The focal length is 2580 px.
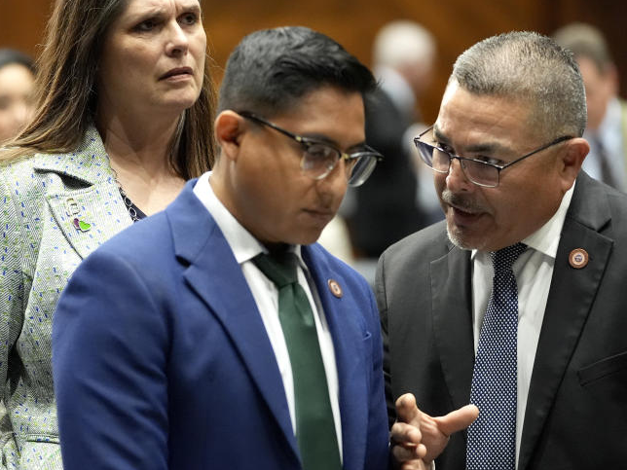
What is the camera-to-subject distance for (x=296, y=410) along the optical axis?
3.74 m

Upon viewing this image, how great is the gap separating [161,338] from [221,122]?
34 cm

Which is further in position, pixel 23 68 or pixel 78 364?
pixel 23 68

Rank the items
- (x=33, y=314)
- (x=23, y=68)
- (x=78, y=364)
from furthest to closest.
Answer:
(x=23, y=68)
(x=33, y=314)
(x=78, y=364)

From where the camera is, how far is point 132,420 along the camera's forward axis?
355cm

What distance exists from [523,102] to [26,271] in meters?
0.93

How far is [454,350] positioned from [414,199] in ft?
26.3

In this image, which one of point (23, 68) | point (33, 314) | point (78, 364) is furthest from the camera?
point (23, 68)

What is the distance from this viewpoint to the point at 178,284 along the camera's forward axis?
12.1 feet

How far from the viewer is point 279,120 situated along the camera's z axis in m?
3.66

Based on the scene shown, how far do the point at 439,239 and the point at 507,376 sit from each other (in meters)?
0.56

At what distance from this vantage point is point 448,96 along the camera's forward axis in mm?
4706

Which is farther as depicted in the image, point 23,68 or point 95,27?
point 23,68

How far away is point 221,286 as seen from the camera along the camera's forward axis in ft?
12.2

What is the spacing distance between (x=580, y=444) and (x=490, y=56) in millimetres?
729

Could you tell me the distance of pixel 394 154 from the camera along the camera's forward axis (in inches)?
495

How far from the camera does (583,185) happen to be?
4.93 meters

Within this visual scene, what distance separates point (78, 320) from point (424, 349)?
137 centimetres

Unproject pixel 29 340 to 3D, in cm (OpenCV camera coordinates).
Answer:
(-49, 18, 442)

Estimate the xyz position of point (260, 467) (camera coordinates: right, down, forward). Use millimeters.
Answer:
(-75, 329, 3650)

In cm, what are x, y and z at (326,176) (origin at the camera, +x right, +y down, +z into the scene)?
(2, -8, 367)

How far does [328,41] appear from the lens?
3.76m

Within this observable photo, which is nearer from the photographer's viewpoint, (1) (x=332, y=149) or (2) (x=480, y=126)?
(1) (x=332, y=149)
